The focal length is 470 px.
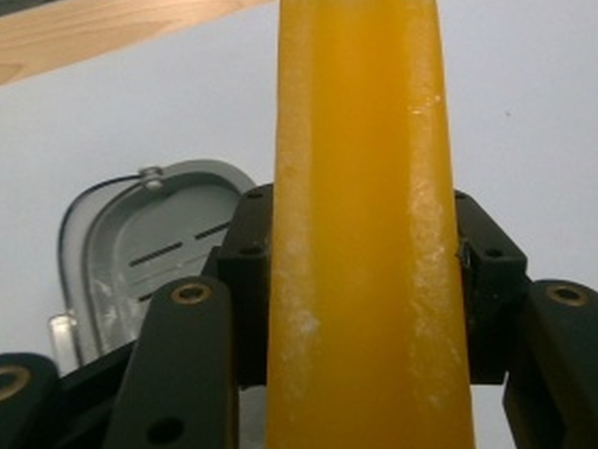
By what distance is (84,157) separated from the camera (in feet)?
0.801

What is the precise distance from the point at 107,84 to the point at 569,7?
30.9 centimetres

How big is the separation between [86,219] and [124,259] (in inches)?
0.95

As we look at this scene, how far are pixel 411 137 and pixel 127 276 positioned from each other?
152mm

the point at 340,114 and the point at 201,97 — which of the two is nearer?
the point at 340,114

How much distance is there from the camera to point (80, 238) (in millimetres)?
186

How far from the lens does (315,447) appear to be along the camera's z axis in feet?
0.225

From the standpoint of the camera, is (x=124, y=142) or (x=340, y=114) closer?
(x=340, y=114)

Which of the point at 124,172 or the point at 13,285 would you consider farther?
the point at 124,172

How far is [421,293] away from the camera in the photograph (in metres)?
0.074

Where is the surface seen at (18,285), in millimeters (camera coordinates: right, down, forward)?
(-130, 28, 221)

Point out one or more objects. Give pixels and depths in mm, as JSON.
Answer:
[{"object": "rounded lid", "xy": [135, 242], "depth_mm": 201}, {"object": "block", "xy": [366, 105], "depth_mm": 85}]

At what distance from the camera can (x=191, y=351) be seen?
6.5 centimetres

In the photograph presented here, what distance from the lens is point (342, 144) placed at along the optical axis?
83 mm

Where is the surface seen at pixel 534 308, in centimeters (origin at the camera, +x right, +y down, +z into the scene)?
(3.8, 1.4, 7.3)

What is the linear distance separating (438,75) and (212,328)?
6.1 centimetres

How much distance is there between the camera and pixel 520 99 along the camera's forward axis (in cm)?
28.6

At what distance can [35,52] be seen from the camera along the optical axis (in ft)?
0.891
